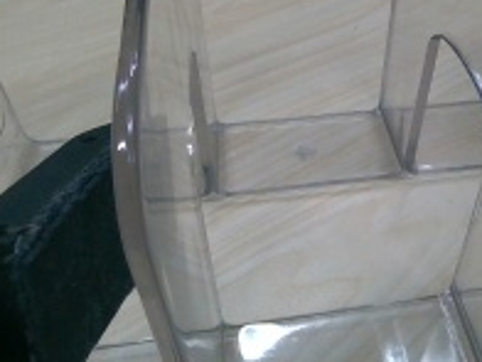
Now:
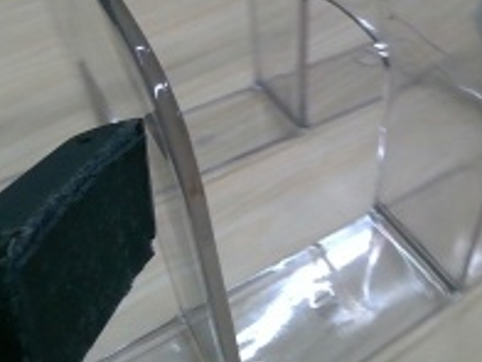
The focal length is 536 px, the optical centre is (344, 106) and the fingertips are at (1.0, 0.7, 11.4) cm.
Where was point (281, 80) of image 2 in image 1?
[399, 113]
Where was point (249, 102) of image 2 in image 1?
[365, 126]
